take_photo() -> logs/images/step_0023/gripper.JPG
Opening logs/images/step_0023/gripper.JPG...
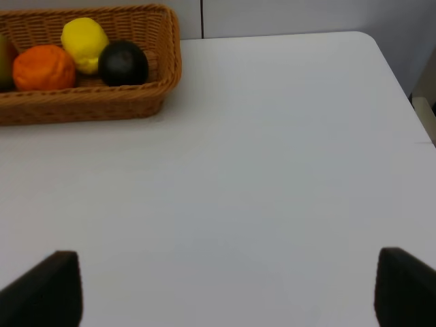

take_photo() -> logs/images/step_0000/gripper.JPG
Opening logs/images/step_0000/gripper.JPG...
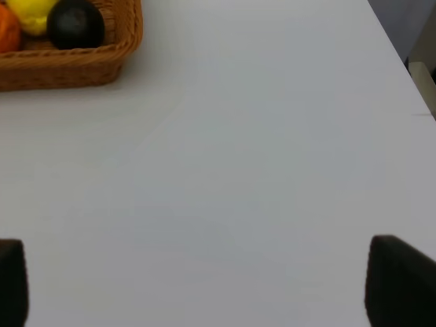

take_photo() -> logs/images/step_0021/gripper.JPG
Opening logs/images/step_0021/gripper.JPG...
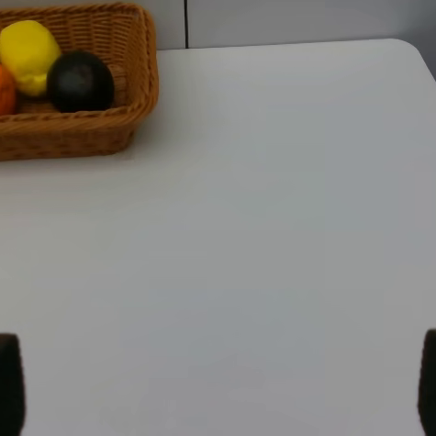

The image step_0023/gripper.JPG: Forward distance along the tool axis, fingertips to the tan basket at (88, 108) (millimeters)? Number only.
388
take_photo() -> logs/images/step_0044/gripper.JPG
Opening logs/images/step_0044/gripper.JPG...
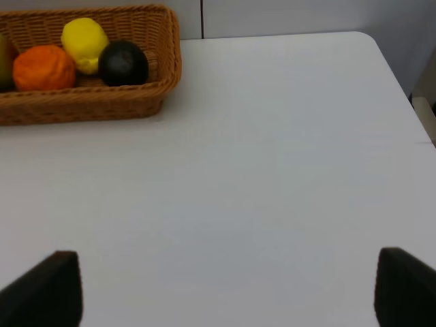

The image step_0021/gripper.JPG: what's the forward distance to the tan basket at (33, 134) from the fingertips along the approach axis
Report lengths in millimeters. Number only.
372
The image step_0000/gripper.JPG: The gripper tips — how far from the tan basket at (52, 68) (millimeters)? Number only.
409
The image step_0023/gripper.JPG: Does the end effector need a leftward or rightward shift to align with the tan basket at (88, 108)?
left
